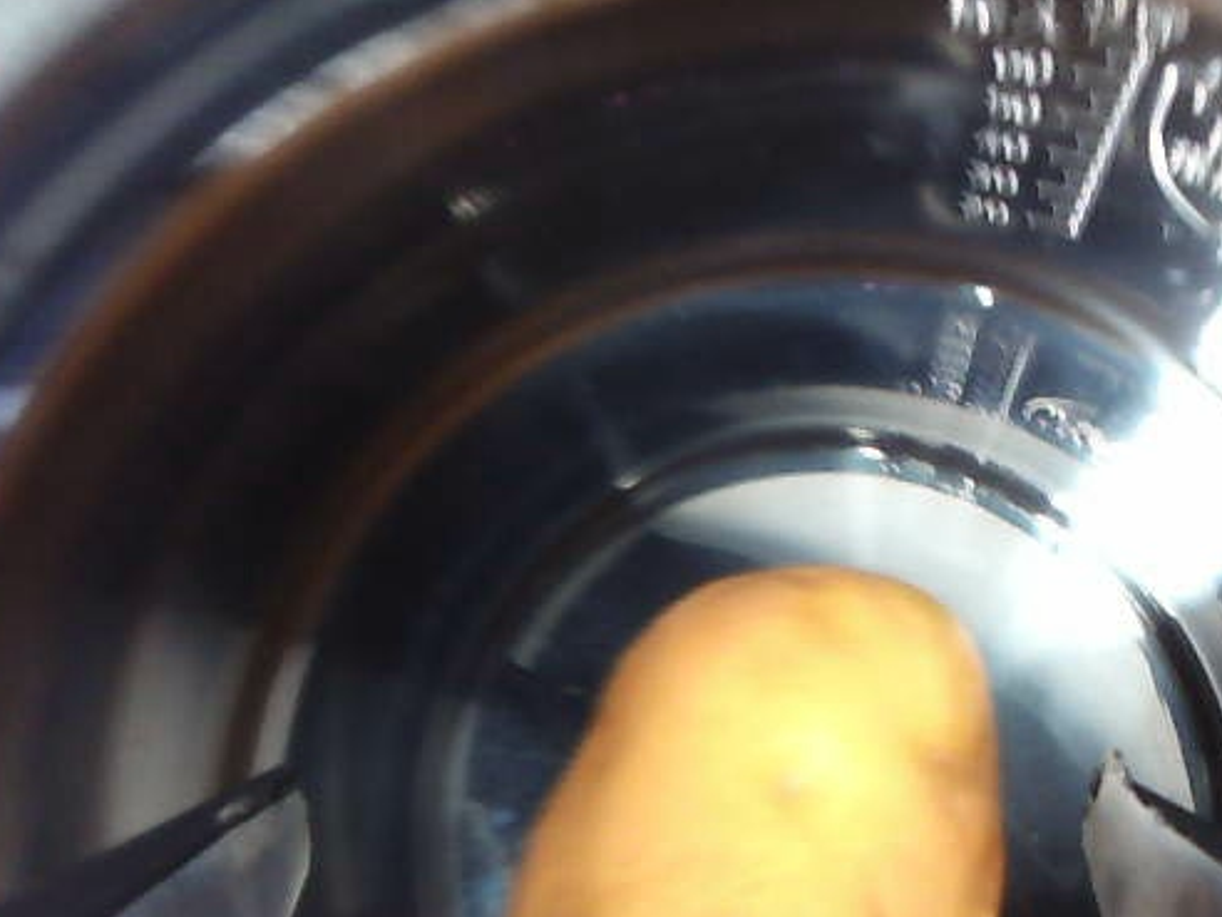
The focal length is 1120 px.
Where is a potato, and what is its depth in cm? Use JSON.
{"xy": [756, 905], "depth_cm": 12.0}
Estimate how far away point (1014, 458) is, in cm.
20.1
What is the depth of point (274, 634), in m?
0.174
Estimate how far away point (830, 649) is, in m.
0.133
